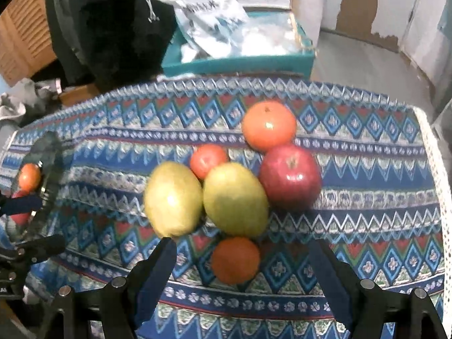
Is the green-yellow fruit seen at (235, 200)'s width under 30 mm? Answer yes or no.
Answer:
no
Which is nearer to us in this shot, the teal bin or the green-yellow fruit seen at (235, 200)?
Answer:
the green-yellow fruit
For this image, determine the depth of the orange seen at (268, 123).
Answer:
about 219 mm
